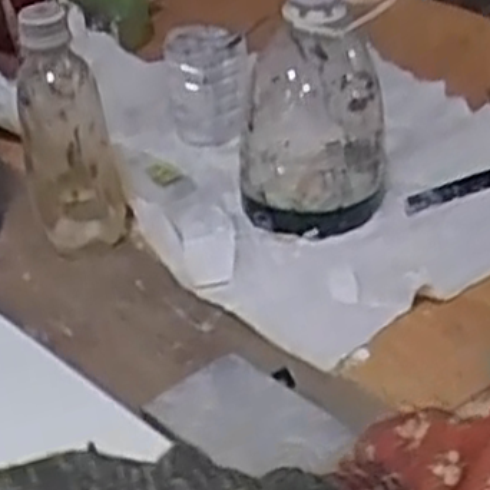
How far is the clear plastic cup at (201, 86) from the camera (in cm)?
82.8
